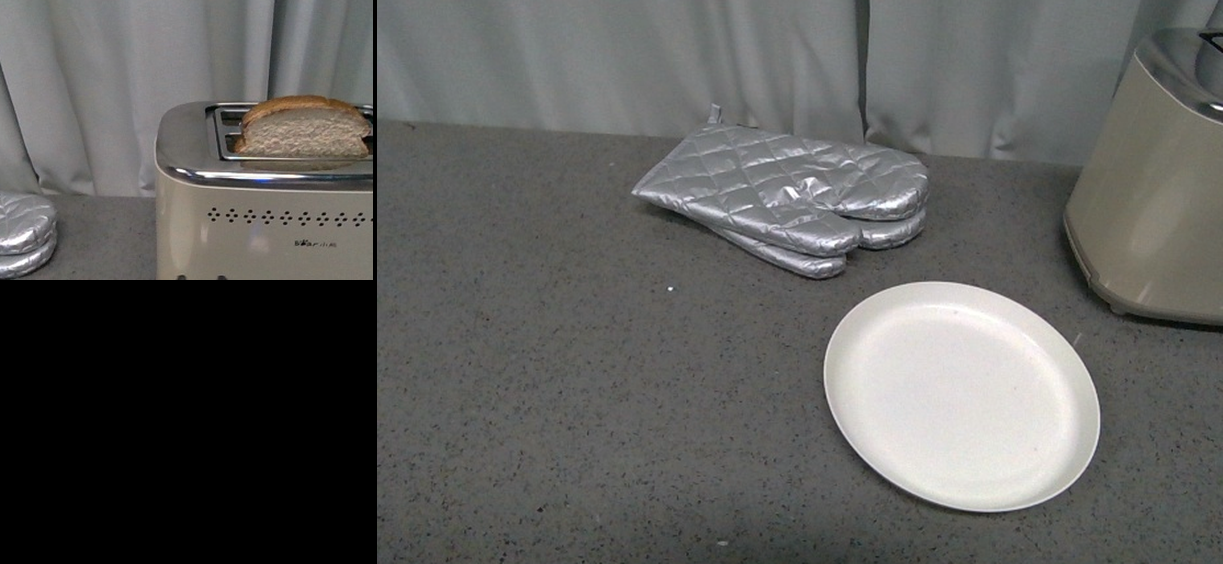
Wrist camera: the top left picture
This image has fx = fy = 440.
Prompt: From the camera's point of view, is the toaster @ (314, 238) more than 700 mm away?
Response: no

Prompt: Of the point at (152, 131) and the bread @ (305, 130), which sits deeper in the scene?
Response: The point at (152, 131) lies farther out.

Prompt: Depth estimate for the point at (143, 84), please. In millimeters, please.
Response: Maybe 538 mm.

